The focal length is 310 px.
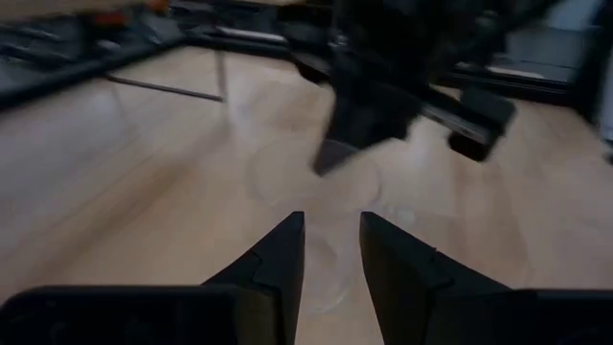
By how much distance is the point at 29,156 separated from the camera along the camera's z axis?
312 millimetres

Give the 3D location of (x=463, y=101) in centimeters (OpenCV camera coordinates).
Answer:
(9.6, -4.7, 19.3)

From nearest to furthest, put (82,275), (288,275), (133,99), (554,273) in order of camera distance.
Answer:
(288,275), (82,275), (554,273), (133,99)

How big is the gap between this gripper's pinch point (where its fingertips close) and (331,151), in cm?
12.8

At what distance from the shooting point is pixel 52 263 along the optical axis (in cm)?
21.5

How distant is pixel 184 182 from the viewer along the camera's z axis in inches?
11.61

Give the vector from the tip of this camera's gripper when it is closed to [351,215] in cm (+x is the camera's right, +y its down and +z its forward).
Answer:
(2.8, 1.5, 16.3)

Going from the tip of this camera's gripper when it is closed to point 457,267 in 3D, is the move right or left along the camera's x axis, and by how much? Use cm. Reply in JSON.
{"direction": "right", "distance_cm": 2.2}

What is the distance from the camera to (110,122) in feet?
1.241

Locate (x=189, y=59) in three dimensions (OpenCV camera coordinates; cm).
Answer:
(-22.8, -22.2, 58.9)

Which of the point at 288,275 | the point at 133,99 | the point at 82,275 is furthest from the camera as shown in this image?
the point at 133,99

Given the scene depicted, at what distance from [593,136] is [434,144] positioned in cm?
24.6

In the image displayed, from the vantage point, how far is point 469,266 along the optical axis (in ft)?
0.769

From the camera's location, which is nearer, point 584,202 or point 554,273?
point 554,273

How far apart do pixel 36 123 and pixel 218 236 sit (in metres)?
0.303

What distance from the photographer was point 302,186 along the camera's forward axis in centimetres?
30.0

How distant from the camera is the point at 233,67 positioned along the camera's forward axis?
57.0 centimetres

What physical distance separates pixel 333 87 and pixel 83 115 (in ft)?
1.126

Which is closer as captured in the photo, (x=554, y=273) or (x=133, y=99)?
(x=554, y=273)

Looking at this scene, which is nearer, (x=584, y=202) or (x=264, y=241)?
(x=264, y=241)

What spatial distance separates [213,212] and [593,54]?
0.599 meters

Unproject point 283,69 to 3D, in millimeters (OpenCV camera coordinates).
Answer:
(-48, -199, 578)

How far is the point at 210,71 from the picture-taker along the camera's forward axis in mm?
547

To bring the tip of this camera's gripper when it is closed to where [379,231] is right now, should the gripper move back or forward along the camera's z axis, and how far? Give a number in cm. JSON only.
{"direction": "back", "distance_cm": 2.2}

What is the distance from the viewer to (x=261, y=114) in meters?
0.421

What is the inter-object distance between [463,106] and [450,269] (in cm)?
15.3

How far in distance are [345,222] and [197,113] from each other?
0.262 meters
